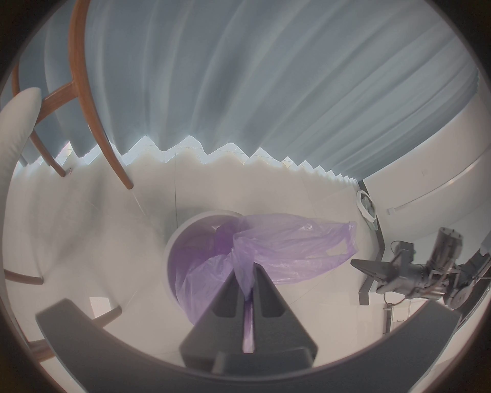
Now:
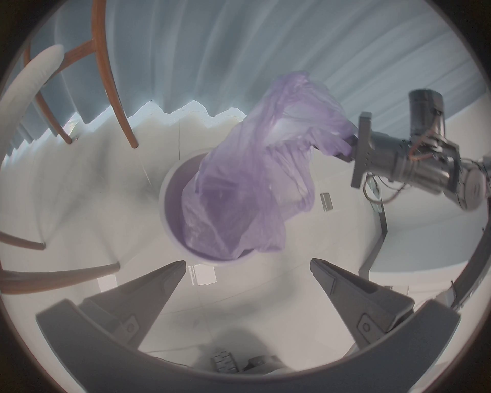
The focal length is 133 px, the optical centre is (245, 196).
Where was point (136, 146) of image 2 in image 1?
[130, 187]
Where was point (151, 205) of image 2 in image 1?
[150, 249]
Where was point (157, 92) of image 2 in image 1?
[152, 128]
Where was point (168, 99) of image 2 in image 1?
[163, 137]
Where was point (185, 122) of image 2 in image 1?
[181, 159]
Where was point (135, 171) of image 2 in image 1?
[131, 213]
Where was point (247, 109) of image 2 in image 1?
[244, 144]
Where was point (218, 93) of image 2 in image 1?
[214, 131]
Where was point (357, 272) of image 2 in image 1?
[357, 297]
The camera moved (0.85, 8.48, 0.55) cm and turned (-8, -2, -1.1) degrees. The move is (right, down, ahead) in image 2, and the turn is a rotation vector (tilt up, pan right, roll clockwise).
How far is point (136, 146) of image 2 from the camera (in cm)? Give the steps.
In image 1: (130, 187)
Lens distortion: too large to triangulate
Depth ≈ 38.2 cm
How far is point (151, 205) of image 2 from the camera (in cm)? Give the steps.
In image 1: (150, 249)
Lens distortion: too large to triangulate
Depth ≈ 37.6 cm
